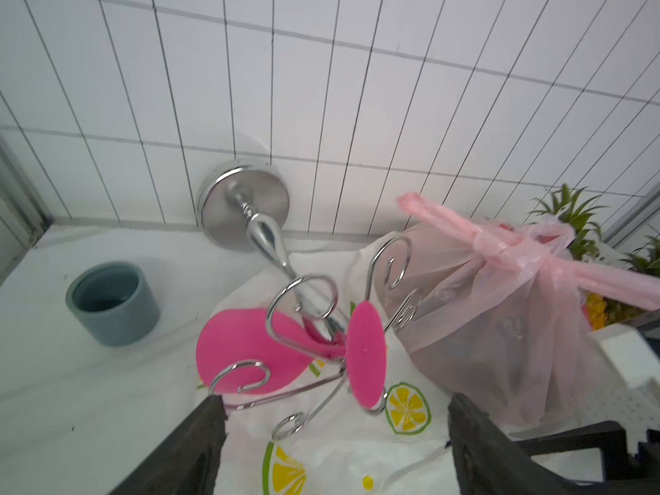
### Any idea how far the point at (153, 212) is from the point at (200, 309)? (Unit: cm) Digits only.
22.8

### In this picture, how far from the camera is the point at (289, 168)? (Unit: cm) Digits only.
48.4

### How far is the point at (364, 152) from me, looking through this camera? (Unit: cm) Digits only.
47.9

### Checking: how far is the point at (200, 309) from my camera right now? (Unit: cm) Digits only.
39.1

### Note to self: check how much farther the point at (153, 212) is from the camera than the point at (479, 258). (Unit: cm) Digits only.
19.2

